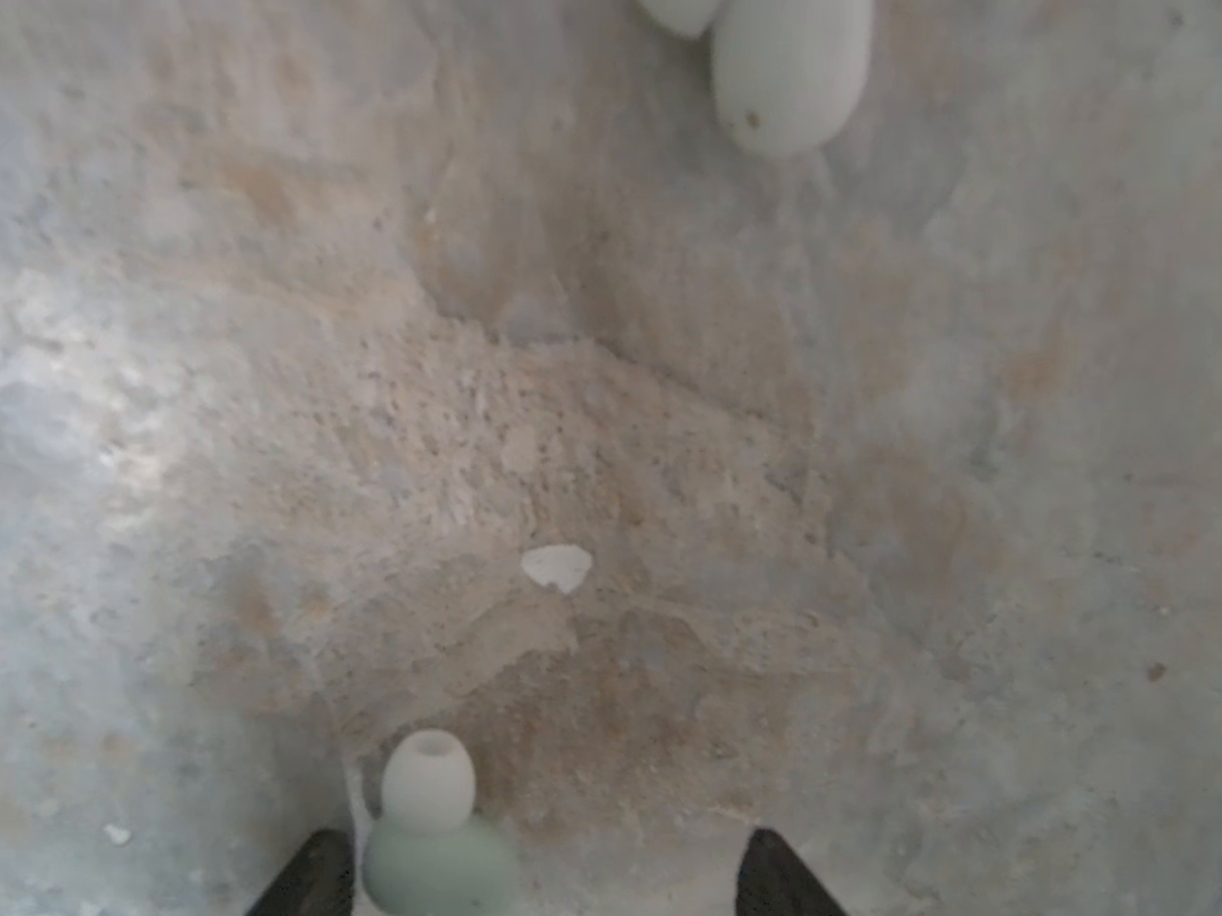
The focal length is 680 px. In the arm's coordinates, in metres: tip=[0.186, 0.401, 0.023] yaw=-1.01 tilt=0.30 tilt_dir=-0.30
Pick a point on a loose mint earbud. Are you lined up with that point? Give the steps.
Loose mint earbud: pixel (437, 867)
Going straight down, the gripper lands at: (528, 818)
Gap right in the image: about -0.014 m
Gap up in the image: about 0.000 m
Image right, in the arm's axes = (cos(yaw), sin(yaw)) = (cos(-1.01), sin(-1.01)) = (0.532, -0.847)
Image up, in the arm's axes = (-sin(yaw), cos(yaw)) = (0.847, 0.532)
Move = gap right * image right + gap up * image up = -0.014 * (0.532, -0.847) + 0.000 * (0.847, 0.532) = (-0.007, 0.012) m
Target = tip + move = (0.186, 0.401) + (-0.007, 0.012) = (0.179, 0.413) m
Distance to move = sqrt((-0.007)^2 + 0.012^2) = 0.014 m
Lined up (within 0.02 m)? 0.014 < 0.02, so yes
